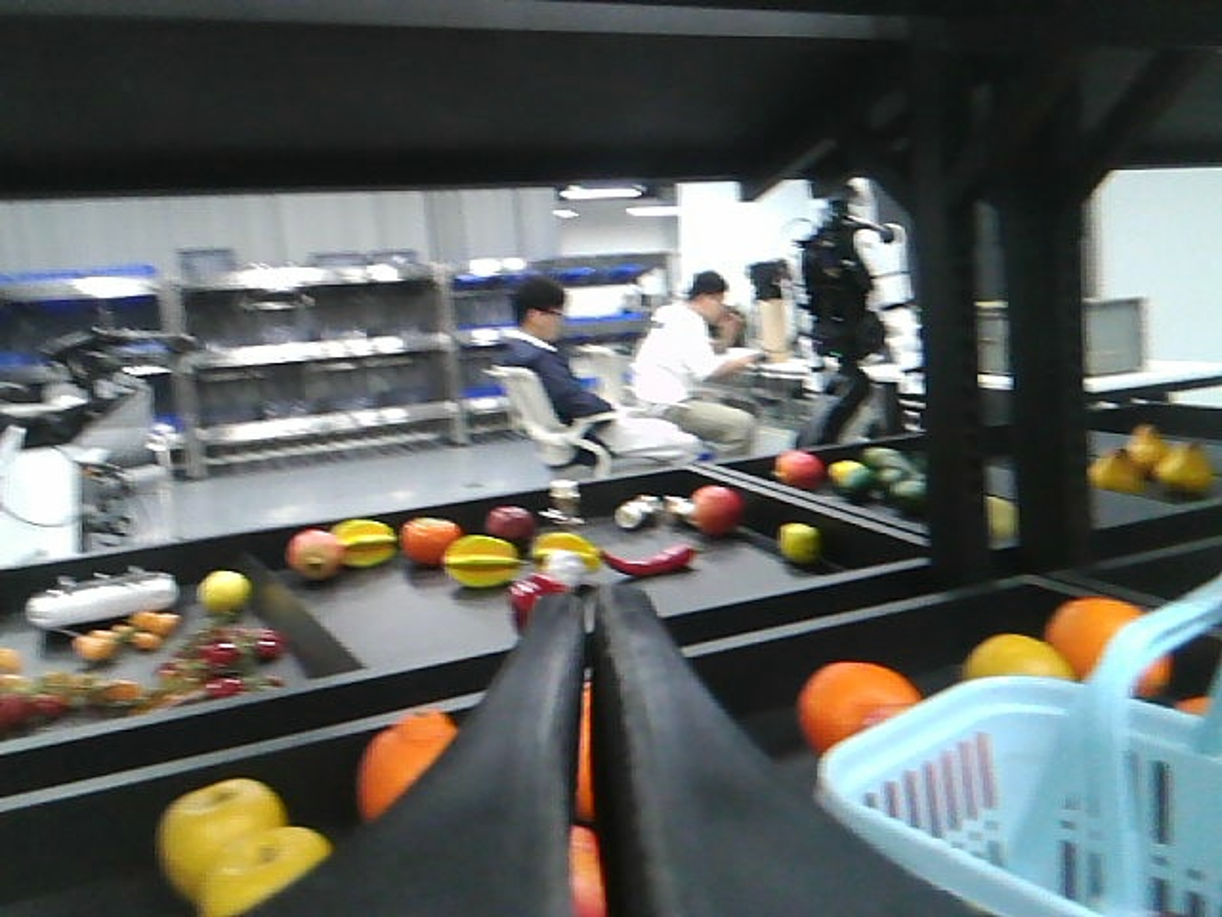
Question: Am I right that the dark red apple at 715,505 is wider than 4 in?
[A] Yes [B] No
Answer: [B]

